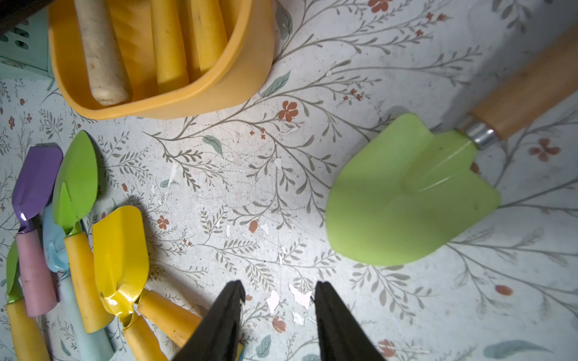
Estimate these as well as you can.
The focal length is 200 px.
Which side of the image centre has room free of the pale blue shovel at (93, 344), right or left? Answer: Right
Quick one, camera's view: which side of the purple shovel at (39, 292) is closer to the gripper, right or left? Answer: Right
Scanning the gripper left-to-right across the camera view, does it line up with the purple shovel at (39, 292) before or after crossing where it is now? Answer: Before
